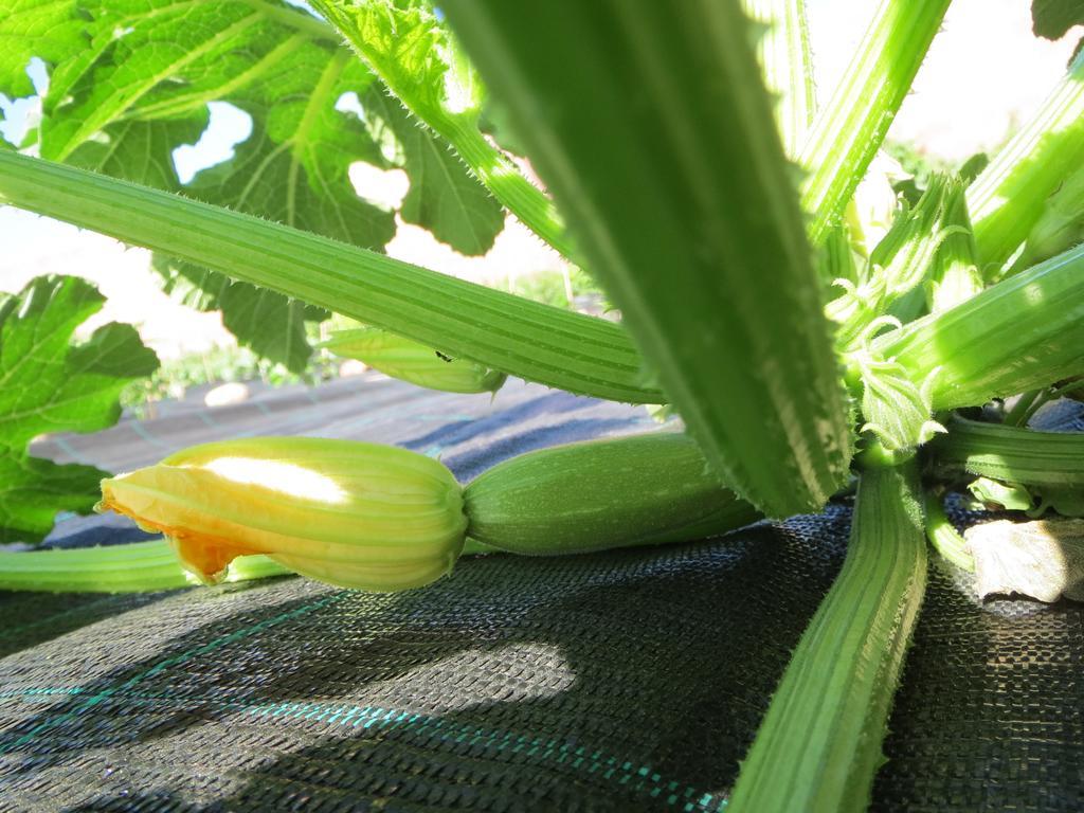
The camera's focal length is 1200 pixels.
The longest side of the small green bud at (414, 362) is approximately 68 mm.
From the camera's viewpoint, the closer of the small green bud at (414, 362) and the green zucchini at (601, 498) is the green zucchini.
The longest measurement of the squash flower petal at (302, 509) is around 102 mm.
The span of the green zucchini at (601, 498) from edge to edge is 34 mm.
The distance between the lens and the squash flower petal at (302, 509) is 333 mm.
